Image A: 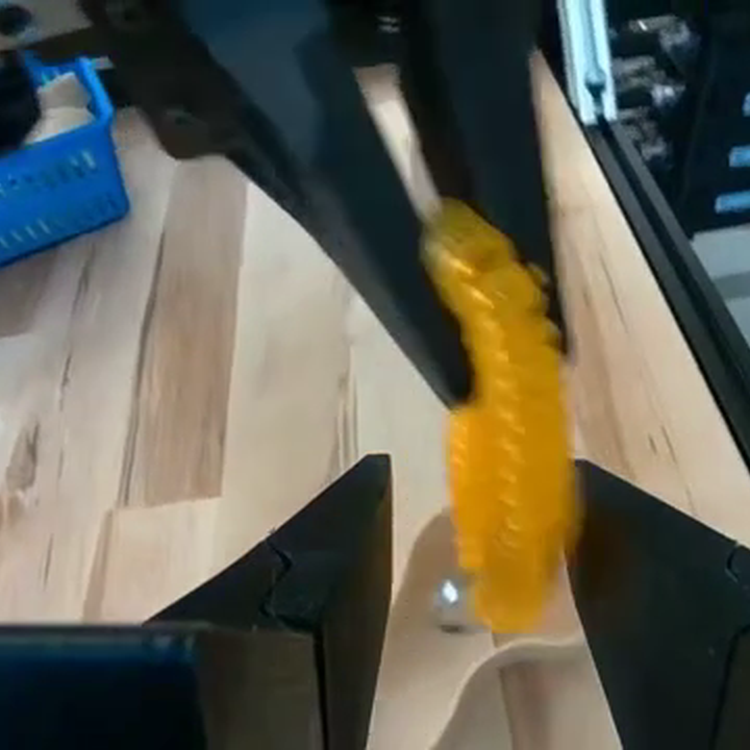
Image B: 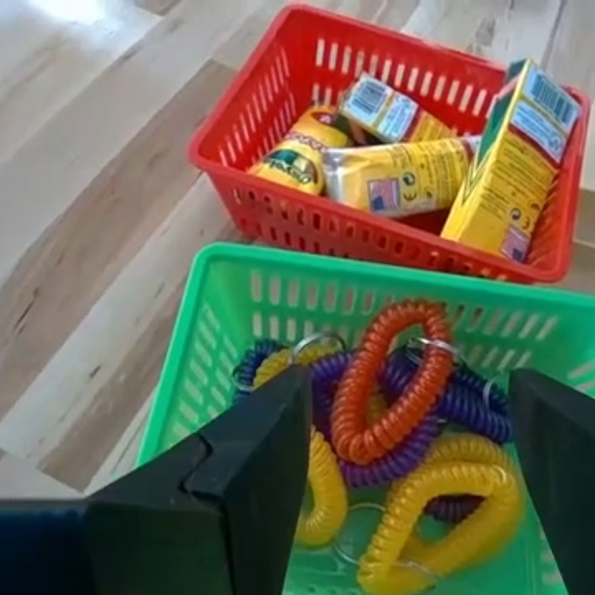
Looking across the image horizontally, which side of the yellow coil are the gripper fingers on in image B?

left

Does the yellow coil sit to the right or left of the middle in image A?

right

